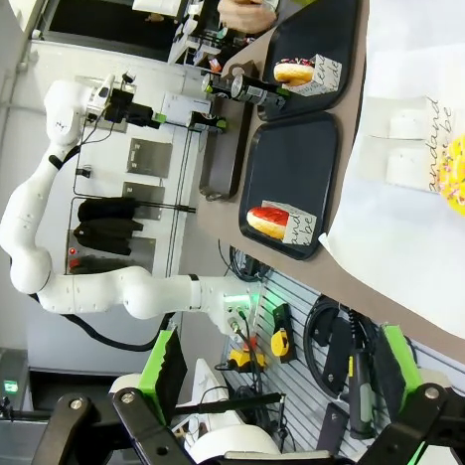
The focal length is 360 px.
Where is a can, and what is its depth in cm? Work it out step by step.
Location: (248, 89)
Opposite edges: (232, 85), (286, 102)
Apparent size = sqrt((286 - 232)^2 + (102 - 85)^2) = 57 px
Physical size ≈ 11.0 cm
Distance = focal length * physical size / apparent size = 360 * 11.0 / 57 = 69.5 cm
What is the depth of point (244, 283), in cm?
106.5
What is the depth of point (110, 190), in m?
2.932
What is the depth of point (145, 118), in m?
0.871
